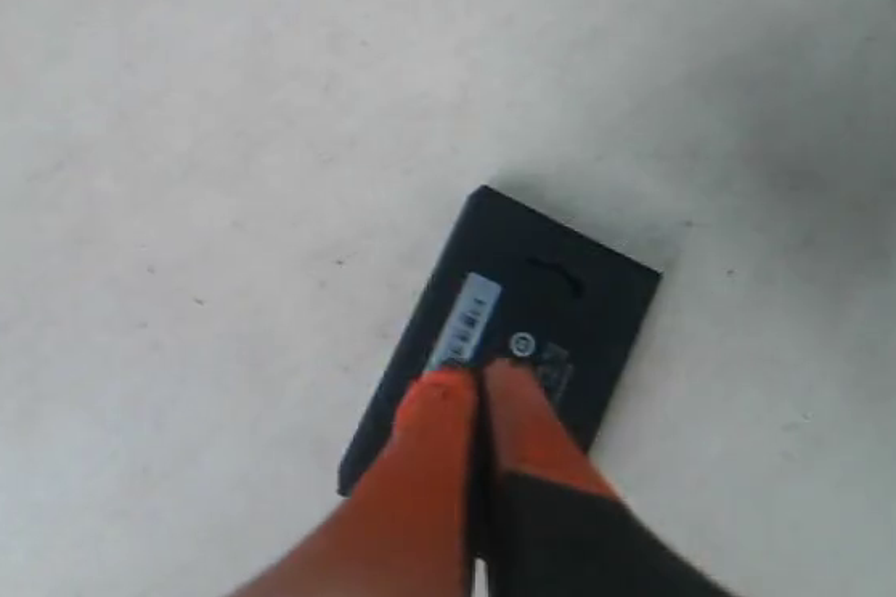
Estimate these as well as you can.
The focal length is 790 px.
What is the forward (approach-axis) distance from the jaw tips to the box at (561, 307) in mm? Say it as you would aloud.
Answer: seventy-one millimetres
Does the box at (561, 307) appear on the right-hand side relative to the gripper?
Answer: yes
